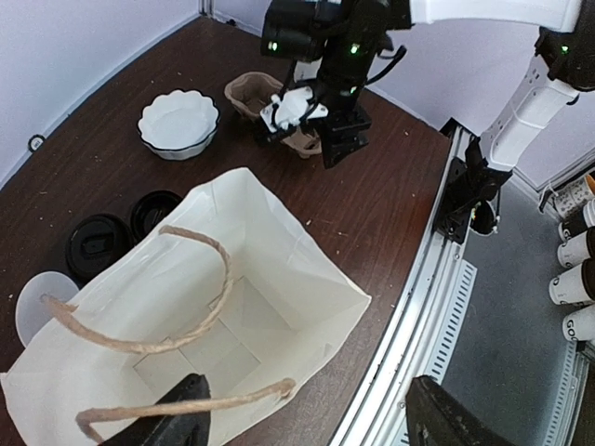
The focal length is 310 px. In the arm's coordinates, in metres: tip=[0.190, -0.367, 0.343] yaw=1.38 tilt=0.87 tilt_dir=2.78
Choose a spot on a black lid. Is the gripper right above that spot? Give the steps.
Black lid: at (99, 241)
Going straight down, the gripper lands at: (260, 372)
Gap right in the picture ≈ -0.193 m
Gap up in the picture ≈ 0.122 m
Picture right, in the arm's axes = (cos(yaw), sin(yaw)) = (cos(1.38), sin(1.38)) = (0.190, 0.982)
Picture up, in the arm's axes = (-sin(yaw), cos(yaw)) = (-0.982, 0.190)
Move = gap right × picture right + gap up × picture up = -0.193 × (0.190, 0.982) + 0.122 × (-0.982, 0.190) = (-0.156, -0.166) m
New position = tip + move = (0.190, -0.367) + (-0.156, -0.166) = (0.034, -0.533) m
Length of the move = √((-0.156)² + (-0.166)²) = 0.228 m
Lined up (within 0.02 m)? 0.228 ≥ 0.02, so no
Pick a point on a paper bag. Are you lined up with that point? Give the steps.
Paper bag: at (172, 274)
Going straight down, the gripper lands at: (260, 372)
Gap right in the picture ≈ -0.087 m
Gap up in the picture ≈ 0.079 m
Picture right, in the arm's axes = (cos(yaw), sin(yaw)) = (cos(1.38), sin(1.38)) = (0.190, 0.982)
Picture up, in the arm's axes = (-sin(yaw), cos(yaw)) = (-0.982, 0.190)
Move = gap right × picture right + gap up × picture up = -0.087 × (0.190, 0.982) + 0.079 × (-0.982, 0.190) = (-0.094, -0.070) m
New position = tip + move = (0.190, -0.367) + (-0.094, -0.070) = (0.096, -0.437) m
Length of the move = √((-0.094)² + (-0.070)²) = 0.117 m
Lined up (within 0.02 m)? 0.117 ≥ 0.02, so no
